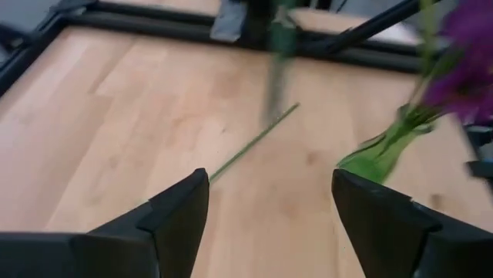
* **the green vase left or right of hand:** right
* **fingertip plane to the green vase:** 7 inches
